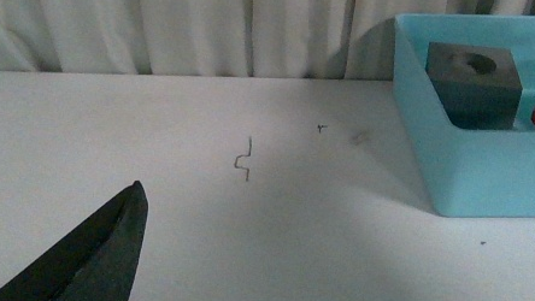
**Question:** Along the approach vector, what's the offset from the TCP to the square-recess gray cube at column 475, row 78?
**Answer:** Approximately 34.0 centimeters.

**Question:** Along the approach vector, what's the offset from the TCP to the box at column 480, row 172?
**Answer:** Approximately 23.2 centimeters.

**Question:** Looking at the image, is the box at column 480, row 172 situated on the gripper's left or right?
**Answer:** Right.

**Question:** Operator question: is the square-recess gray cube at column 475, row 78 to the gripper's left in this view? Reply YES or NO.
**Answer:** NO.

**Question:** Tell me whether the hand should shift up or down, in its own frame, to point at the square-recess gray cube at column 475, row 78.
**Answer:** Down.

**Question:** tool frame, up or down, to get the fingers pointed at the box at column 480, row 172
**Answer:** Down.

